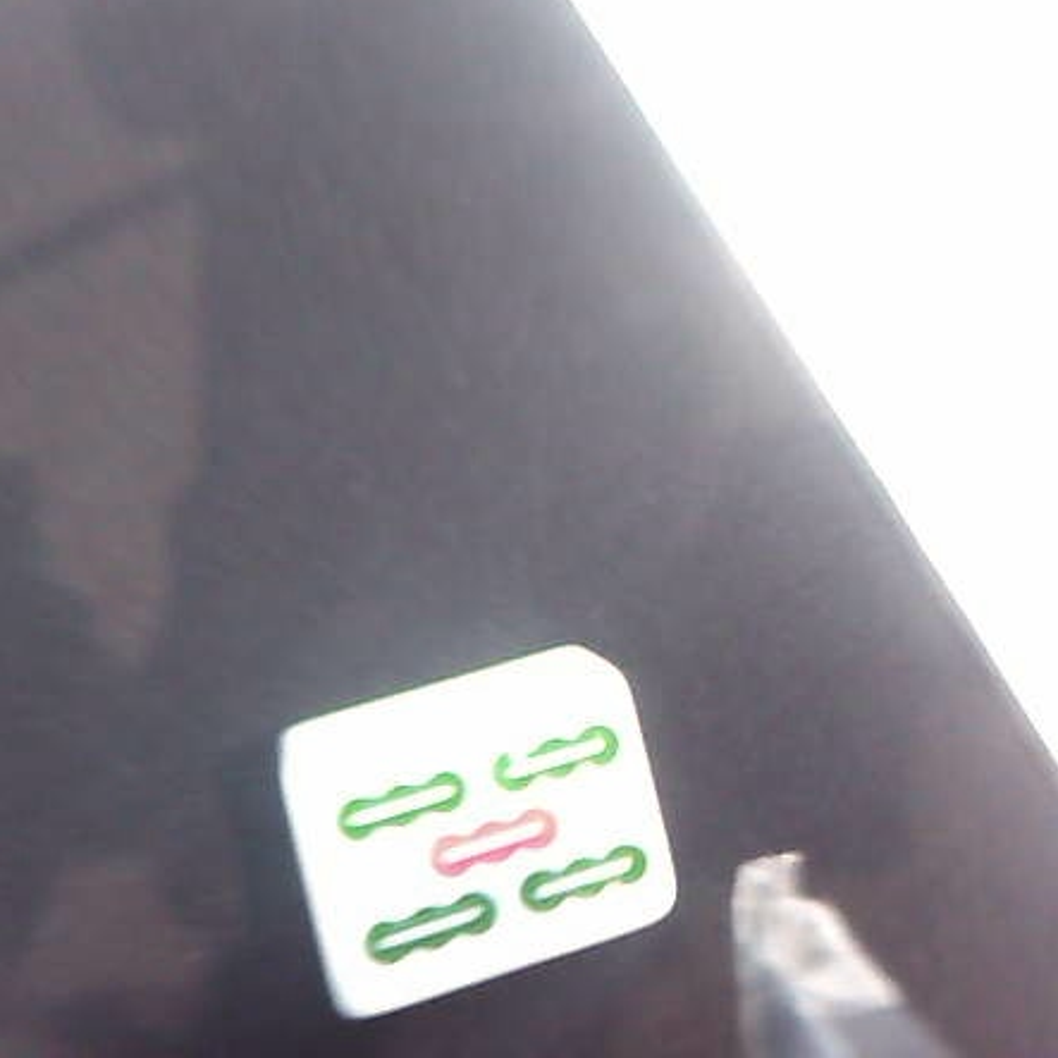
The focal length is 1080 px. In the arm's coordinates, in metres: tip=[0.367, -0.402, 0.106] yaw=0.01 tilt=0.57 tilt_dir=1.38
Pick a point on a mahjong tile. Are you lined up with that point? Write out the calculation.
Mahjong tile: at (474, 813)
Going straight down, the gripper lands at: (317, 813)
Gap right in the picture: about 0.020 m
Gap up in the picture: about 0.000 m
Picture right, in the arm's axes = (cos(yaw), sin(yaw)) = (cos(0.01), sin(0.01)) = (1.000, 0.010)
Picture up, in the arm's axes = (-sin(yaw), cos(yaw)) = (-0.010, 1.000)
Move = gap right * picture right + gap up * picture up = 0.020 * (1.000, 0.010) + 0.000 * (-0.010, 1.000) = (0.020, 0.000) m
Target = tip + move = (0.367, -0.402) + (0.020, 0.000) = (0.387, -0.402) m
Length of the move = sqrt(0.020^2 + 0.000^2) = 0.02000 m
Lined up (within 0.02 m)? 0.02000 >= 0.02, so no
